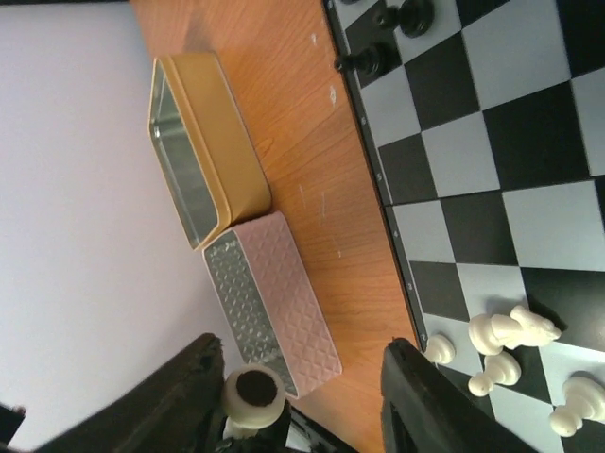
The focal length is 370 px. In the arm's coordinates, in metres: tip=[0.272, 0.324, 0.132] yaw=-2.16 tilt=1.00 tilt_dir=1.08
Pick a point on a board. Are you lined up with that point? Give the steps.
Board: at (482, 125)
Going straight down, the gripper lands at: (307, 350)
Error right in the image ≈ -0.031 m (measured parallel to the ground, though from here the point appears right of the landing spot)
Error up in the image ≈ 0.034 m
Image right, in the arm's axes = (cos(yaw), sin(yaw)) = (cos(-2.16), sin(-2.16)) = (-0.556, -0.831)
Image up, in the arm's axes = (-sin(yaw), cos(yaw)) = (0.831, -0.556)
Move = error right × image right + error up × image up = -0.031 × (-0.556, -0.831) + 0.034 × (0.831, -0.556) = (0.045, 0.007) m
Target = tip + move = (0.272, 0.324) + (0.045, 0.007) = (0.317, 0.331) m
Length of the move = √(0.045² + 0.007²) = 0.046 m
Lined up (within 0.02 m)? 0.046 ≥ 0.02, so no
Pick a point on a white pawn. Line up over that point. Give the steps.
White pawn: at (584, 395)
Going straight down, the gripper lands at: (307, 350)
Error right in the image ≈ 0.039 m
Error up in the image ≈ -0.050 m
Image right, in the arm's axes = (cos(yaw), sin(yaw)) = (cos(-2.16), sin(-2.16)) = (-0.556, -0.831)
Image up, in the arm's axes = (-sin(yaw), cos(yaw)) = (0.831, -0.556)
Move = error right × image right + error up × image up = 0.039 × (-0.556, -0.831) + (-0.050) × (0.831, -0.556) = (-0.063, -0.005) m
Target = tip + move = (0.272, 0.324) + (-0.063, -0.005) = (0.209, 0.319) m
Length of the move = √((-0.063)² + (-0.005)²) = 0.063 m
Lined up already (within 0.02 m)? 0.063 ≥ 0.02, so no
